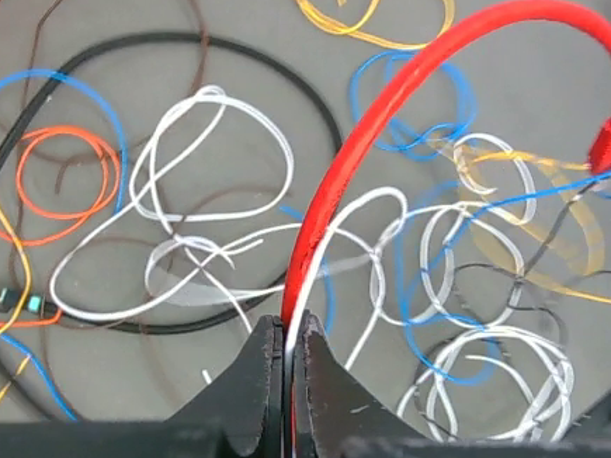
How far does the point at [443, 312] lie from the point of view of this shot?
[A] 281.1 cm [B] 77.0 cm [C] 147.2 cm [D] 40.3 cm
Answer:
[D]
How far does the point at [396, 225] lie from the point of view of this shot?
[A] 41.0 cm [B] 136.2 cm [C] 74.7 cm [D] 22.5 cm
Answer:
[A]
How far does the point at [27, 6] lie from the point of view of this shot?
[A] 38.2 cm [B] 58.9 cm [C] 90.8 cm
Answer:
[A]
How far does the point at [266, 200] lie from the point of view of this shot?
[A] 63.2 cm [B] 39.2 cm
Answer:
[B]
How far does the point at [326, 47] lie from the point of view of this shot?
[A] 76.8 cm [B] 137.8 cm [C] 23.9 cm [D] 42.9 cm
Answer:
[D]
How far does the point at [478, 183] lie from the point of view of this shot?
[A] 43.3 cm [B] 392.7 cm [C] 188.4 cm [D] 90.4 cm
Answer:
[A]
